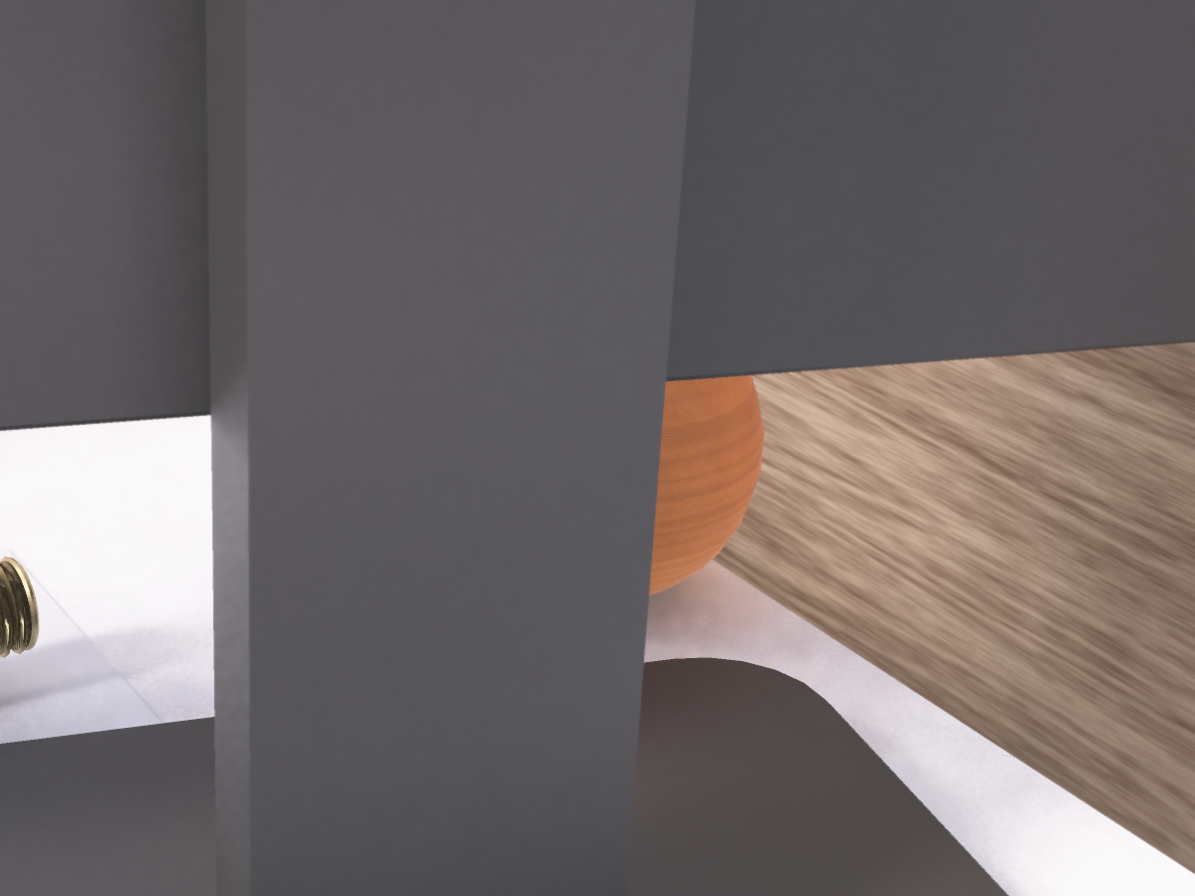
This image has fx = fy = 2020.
From the camera's viewpoint, the farther of the surface at <602, 9> and the surface at <742, 269> is the surface at <742, 269>.
Along the camera's viewing axis, the surface at <488, 63> is 24.0 cm out.
From where the picture was taken, the surface at <198, 812> is about 35.8 cm away.
Along the camera's viewing axis, the surface at <245, 348> is 24.4 cm out.
The surface at <429, 629> lies at roughly 26.6 cm from the camera.
Looking through the camera, the surface at <923, 25> is about 28.8 cm away.
